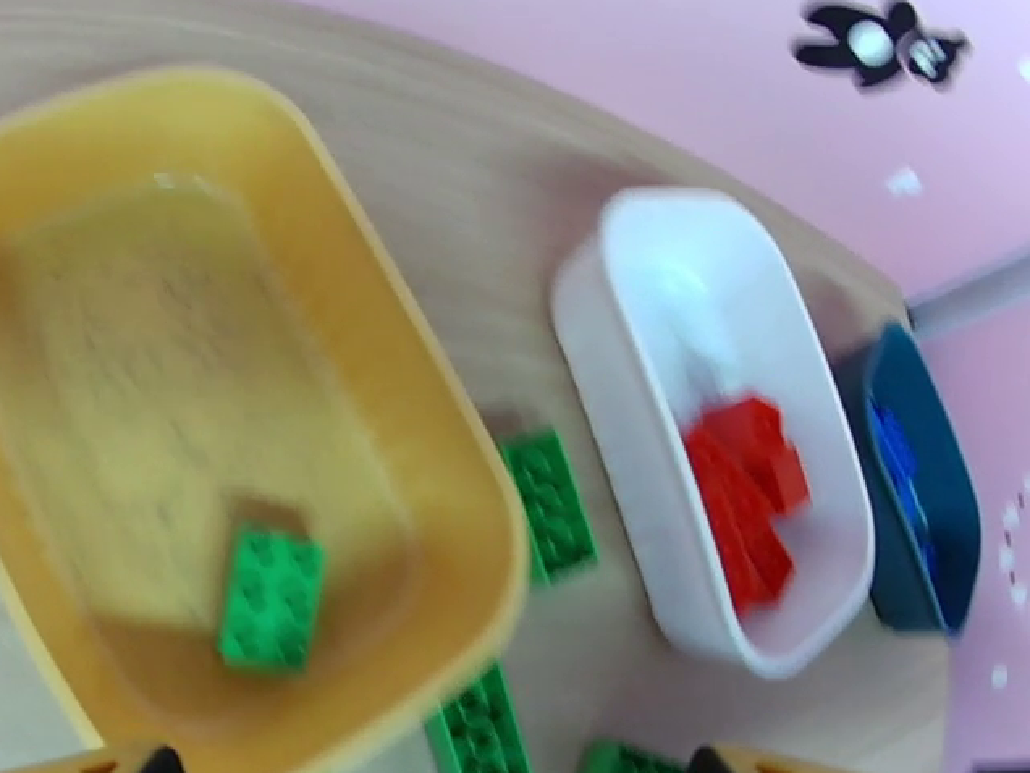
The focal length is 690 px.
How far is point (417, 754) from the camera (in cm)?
26.4
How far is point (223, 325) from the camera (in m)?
0.266
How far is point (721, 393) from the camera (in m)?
0.391
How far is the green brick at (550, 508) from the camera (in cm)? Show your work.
Physical span ~ 6.3 cm
Opposite edges: (533, 434), (566, 574)
Span in pixels = sqrt((566 - 533)**2 + (574 - 434)**2) = 144 px
Distance from the camera = focal length * physical span / span in pixels = 690 * 6.3 / 144 = 30.2 cm
